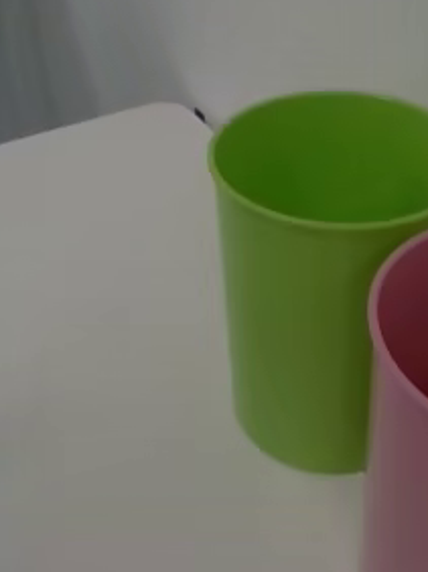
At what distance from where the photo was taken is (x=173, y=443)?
1.971 ft

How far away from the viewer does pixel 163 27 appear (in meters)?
1.018

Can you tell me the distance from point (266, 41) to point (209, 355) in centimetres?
33.6

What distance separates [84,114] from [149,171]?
2.134 ft

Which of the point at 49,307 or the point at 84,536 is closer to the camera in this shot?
the point at 84,536

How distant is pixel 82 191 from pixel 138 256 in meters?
0.137

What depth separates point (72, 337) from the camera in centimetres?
69.5

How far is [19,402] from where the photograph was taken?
25.24 inches

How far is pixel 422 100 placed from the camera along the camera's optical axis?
0.608 m

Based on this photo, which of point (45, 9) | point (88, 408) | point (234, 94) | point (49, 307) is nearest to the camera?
point (88, 408)

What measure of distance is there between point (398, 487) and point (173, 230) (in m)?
0.469

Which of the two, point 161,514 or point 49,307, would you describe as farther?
point 49,307

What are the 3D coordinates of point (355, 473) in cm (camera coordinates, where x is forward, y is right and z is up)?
(56.8, 10.1, -13.2)

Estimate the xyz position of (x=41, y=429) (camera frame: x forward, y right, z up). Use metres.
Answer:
(0.620, -0.128, -0.106)

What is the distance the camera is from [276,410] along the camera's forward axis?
0.547m

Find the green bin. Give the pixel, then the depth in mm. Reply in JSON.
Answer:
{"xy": [337, 270], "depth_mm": 445}

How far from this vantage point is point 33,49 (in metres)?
1.667

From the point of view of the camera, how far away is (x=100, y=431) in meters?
0.614
